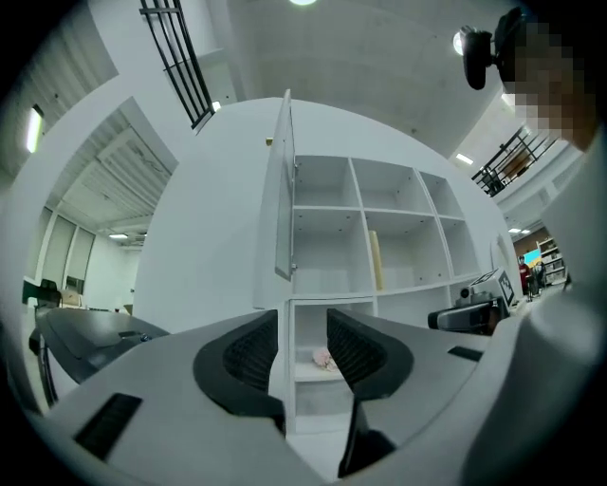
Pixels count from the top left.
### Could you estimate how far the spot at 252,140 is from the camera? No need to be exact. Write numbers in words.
one thousand one hundred ten millimetres

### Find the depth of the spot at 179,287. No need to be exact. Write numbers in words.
six hundred sixty-five millimetres

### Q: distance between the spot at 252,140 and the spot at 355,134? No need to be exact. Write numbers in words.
nine hundred eighty-six millimetres

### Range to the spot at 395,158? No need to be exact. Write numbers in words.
one thousand fifty-three millimetres

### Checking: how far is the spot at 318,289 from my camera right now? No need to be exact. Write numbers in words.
six hundred sixty-two millimetres

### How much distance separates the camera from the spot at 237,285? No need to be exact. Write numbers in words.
six hundred seventy-nine millimetres

